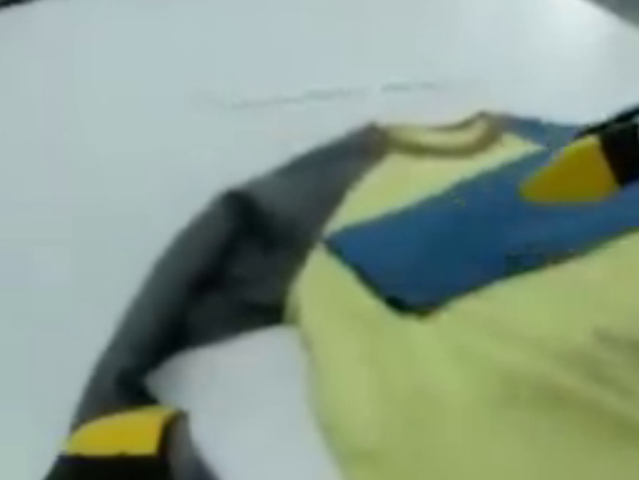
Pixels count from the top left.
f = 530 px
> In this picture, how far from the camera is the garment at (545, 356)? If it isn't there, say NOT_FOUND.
0.271 m
